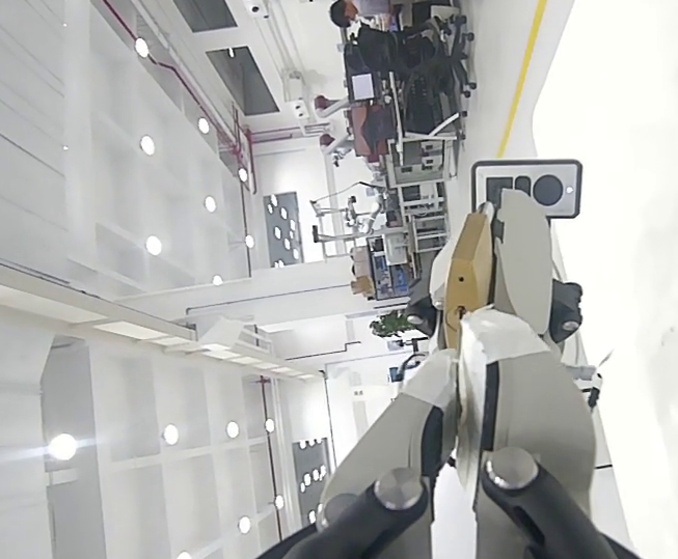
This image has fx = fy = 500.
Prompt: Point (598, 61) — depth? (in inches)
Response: Around 17.8 inches

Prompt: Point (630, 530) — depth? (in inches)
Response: Around 19.5 inches

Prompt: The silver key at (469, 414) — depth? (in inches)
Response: Around 4.2 inches

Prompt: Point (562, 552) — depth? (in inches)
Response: Around 2.5 inches

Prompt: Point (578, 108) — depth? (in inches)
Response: Around 20.1 inches

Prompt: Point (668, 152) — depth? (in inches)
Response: Around 13.9 inches

